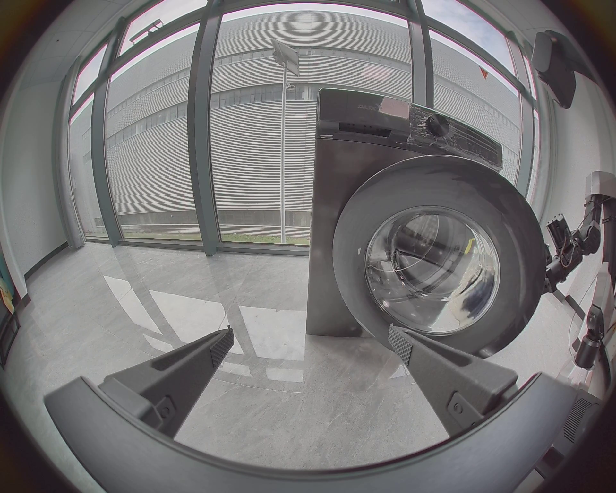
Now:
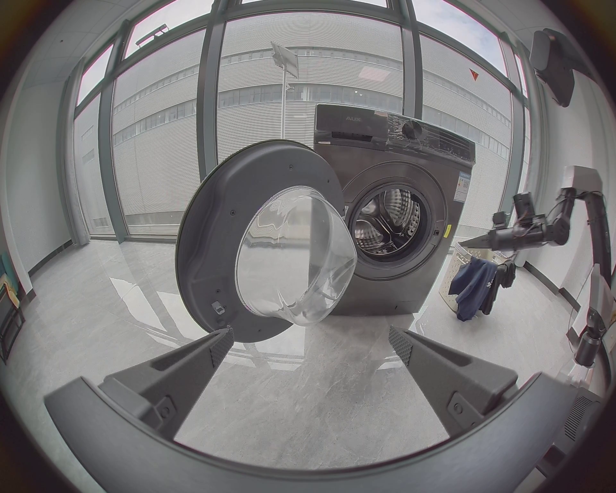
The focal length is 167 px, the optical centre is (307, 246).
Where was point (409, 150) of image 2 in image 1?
[434, 149]
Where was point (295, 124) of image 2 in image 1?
[295, 124]
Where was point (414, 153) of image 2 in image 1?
[439, 153]
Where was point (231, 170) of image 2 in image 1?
moved
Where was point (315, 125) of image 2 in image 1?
[318, 115]
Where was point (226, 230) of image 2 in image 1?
moved
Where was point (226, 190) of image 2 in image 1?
moved
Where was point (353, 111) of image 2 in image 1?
[366, 99]
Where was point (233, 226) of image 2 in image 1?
moved
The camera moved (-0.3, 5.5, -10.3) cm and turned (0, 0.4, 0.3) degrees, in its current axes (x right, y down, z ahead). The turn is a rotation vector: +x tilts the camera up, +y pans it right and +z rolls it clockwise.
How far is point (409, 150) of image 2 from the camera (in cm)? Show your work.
Match in image 1: (434, 149)
Lens distortion: too large to triangulate
Estimated depth ≈ 41.7 cm
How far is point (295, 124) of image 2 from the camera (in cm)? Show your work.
Match in image 1: (295, 124)
Lens distortion: too large to triangulate
Estimated depth ≈ 101.1 cm
